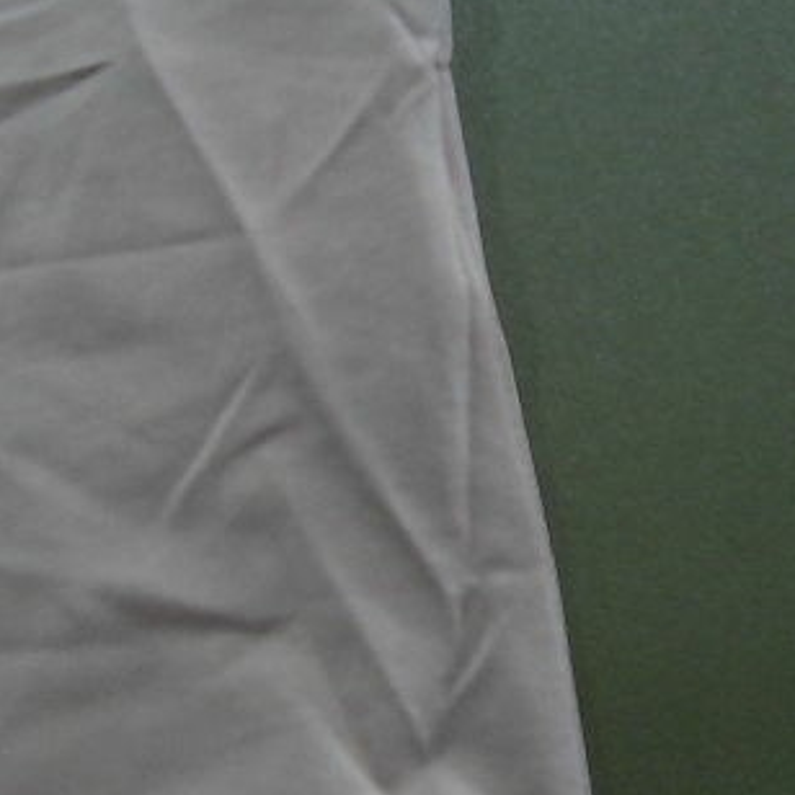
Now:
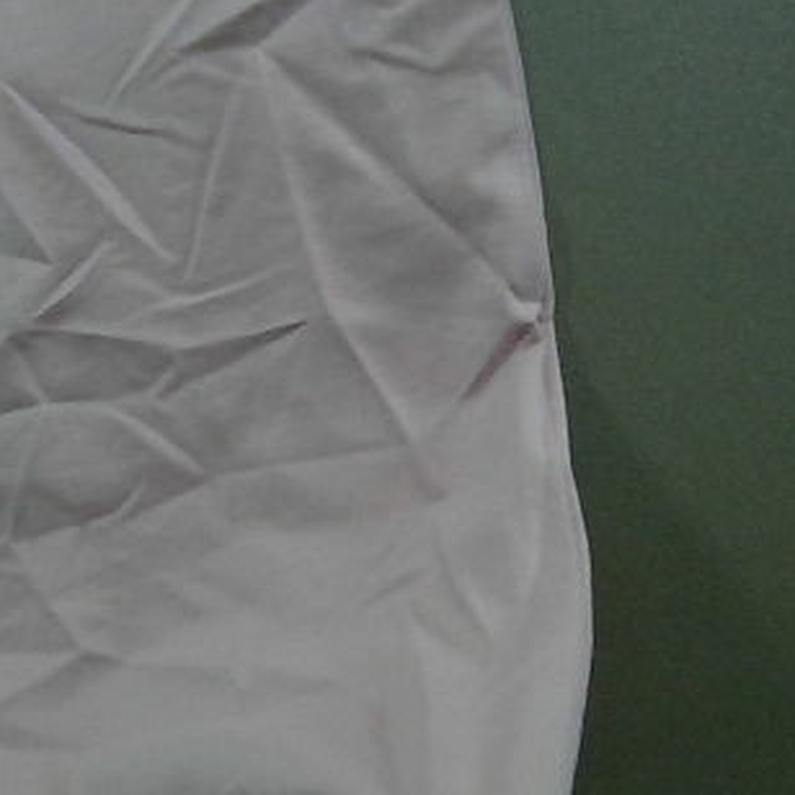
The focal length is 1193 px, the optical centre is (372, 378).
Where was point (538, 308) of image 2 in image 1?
[433, 48]
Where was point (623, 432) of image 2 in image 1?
[544, 220]
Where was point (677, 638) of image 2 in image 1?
[611, 504]
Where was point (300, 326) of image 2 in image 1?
[102, 69]
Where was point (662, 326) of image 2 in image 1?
[602, 78]
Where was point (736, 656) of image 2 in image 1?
[692, 529]
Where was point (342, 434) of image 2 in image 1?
[154, 218]
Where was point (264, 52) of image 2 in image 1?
out of view
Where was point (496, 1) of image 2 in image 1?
out of view
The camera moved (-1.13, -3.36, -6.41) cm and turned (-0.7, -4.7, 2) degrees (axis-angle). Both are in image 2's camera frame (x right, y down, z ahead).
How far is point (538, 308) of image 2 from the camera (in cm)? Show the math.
In image 1: (433, 48)
Lens distortion: small
Without the rotation = (433, 48) rotated by (0.7, 4.7, -2) degrees = (520, 26)
Parallax in y = 26 - 308 = -282 px
Pixels from centre = 26 - 378 = -352 px
Depth = (focal length × move down - pixels from centre × move ahead) / parallax = (1193 × (-3.36) - (-352) × (-6.41)) / (-282) = (-4008.48 - 2256.32) / (-282) = -6264.8 / (-282) = 22.2 cm
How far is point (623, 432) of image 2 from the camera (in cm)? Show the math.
In image 1: (544, 220)
Lens distortion: small
Without the rotation = (544, 220) rotated by (0.7, 4.7, -2) degrees = (640, 195)
Parallax in y = 195 - 432 = -237 px
Pixels from centre = 195 - 378 = -183 px
Depth = (focal length × move down - pixels from centre × move ahead) / parallax = (1193 × (-3.36) - (-183) × (-6.41)) / (-237) = (-4008.48 - 1173.03) / (-237) = -5181.51 / (-237) = 21.9 cm
